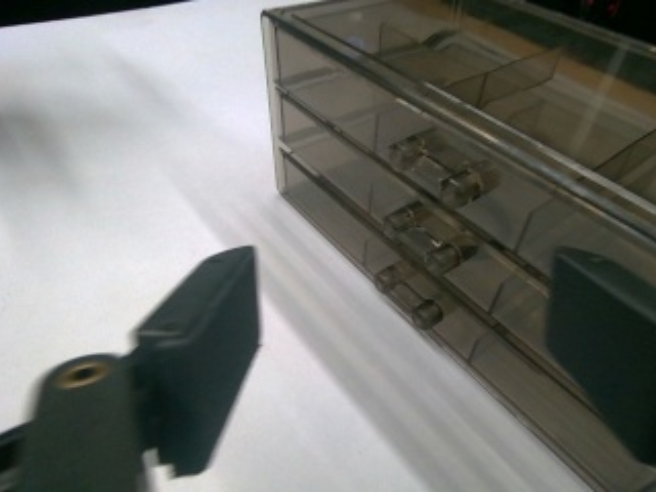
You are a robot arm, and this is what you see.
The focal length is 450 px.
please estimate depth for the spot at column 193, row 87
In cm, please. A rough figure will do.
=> The camera is 38 cm from the spot at column 193, row 87.
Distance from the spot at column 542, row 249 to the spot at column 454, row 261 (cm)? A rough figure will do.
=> roughly 4 cm
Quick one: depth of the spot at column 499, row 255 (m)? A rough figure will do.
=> Roughly 0.15 m from the viewpoint.
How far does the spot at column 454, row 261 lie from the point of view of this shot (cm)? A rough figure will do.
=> Approximately 16 cm.
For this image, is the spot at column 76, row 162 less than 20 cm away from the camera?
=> No.
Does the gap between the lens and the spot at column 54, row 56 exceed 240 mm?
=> Yes.
